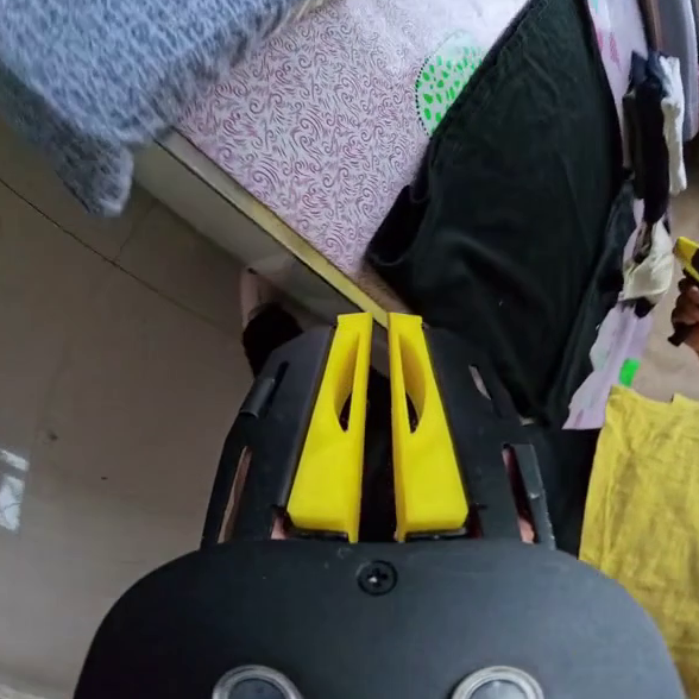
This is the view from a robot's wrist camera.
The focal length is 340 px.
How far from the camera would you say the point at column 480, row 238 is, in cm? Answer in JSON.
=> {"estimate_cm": 26.0}
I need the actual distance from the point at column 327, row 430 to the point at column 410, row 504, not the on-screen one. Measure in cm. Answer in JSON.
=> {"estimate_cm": 2.7}
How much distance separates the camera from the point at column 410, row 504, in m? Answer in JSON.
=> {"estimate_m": 0.066}
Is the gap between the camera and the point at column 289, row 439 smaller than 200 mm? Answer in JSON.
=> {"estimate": true}
